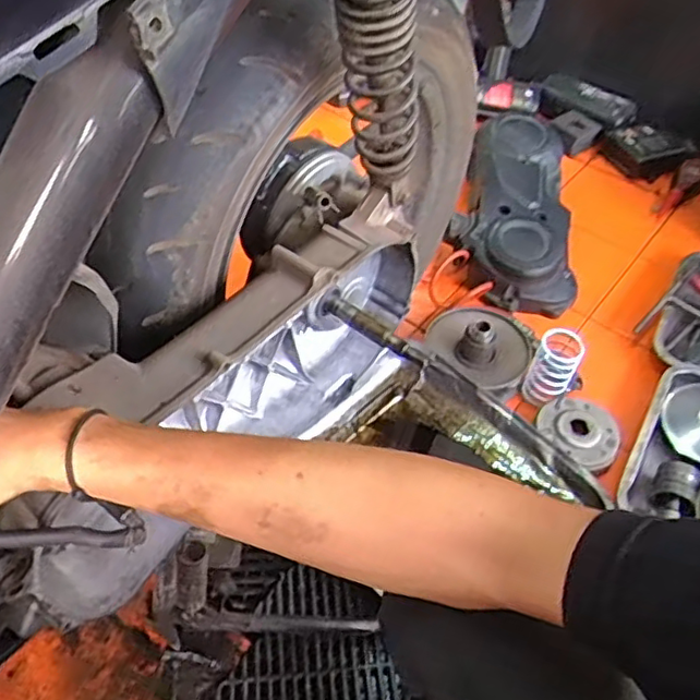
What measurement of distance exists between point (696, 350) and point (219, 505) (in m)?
0.871

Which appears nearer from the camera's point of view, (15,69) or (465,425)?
(15,69)

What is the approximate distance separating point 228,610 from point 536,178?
0.876 m

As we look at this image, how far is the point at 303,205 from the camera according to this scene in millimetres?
652

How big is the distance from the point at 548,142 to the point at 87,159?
1054mm

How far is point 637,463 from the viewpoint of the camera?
2.851 feet

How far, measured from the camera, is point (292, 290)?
1.791 feet

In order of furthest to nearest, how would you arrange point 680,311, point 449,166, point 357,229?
point 680,311, point 449,166, point 357,229

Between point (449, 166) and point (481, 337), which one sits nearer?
point (449, 166)

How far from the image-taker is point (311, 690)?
2.378 feet

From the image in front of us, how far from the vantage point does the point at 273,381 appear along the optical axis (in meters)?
0.693

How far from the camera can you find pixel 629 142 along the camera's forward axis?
4.267 ft

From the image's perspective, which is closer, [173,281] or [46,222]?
[46,222]

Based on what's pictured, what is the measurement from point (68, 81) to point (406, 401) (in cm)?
72.5

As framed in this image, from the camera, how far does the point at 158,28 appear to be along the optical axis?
23.8 centimetres

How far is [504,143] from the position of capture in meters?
1.169

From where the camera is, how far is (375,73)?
491mm

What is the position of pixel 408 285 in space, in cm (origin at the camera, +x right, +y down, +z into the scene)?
(6.2, -6.9, 71.4)

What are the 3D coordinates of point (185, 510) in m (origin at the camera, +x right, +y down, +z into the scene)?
(-0.090, 0.088, 0.367)

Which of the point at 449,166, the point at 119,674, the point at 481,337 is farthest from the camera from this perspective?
the point at 481,337

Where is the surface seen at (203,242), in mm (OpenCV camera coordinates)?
(-118, -87, 539)

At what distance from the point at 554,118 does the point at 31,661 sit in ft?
4.223

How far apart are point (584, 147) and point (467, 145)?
0.588m
